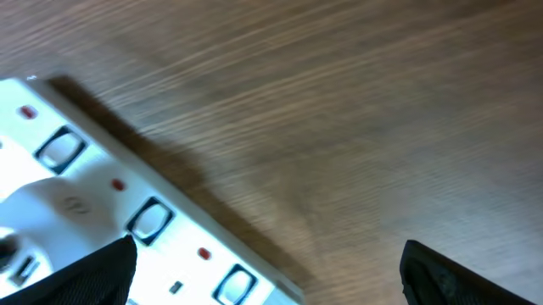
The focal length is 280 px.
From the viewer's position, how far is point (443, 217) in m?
0.149

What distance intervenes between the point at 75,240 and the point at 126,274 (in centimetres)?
2.9

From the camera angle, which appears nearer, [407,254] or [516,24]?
[407,254]

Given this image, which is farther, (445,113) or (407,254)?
(445,113)

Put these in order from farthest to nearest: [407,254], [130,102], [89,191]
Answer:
[130,102] > [89,191] > [407,254]

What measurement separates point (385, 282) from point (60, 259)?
157 millimetres

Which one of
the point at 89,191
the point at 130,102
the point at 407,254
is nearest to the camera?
the point at 407,254

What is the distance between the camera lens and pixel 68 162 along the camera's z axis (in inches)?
5.07

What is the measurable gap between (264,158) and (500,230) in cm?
13.5

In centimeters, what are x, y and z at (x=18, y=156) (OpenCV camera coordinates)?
(-11.4, 0.2, 12.4)

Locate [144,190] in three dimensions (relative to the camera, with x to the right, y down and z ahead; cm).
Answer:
(-6.0, 1.9, 13.3)

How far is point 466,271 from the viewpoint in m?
0.069

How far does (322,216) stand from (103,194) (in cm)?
11.1

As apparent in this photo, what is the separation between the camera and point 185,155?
150mm

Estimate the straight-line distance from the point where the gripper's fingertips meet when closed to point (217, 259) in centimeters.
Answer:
5.1

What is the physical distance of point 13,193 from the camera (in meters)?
0.100

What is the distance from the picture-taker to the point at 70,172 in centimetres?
12.8

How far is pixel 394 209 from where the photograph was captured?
0.150 metres

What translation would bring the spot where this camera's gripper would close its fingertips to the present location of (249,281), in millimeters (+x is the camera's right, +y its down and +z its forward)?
(-10, 30, 43)

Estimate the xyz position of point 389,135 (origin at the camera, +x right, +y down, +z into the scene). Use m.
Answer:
(0.063, -0.009, 0.144)

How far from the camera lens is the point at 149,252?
132 millimetres

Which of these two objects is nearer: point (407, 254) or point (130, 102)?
point (407, 254)

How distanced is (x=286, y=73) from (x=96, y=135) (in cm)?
10.2

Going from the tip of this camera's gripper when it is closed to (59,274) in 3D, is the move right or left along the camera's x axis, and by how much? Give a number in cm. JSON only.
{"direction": "left", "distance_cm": 5.0}

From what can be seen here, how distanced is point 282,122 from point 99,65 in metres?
0.101

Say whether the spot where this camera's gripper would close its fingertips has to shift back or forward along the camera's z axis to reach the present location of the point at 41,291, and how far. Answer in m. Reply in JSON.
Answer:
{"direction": "back", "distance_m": 0.036}

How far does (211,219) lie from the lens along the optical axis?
0.151 metres
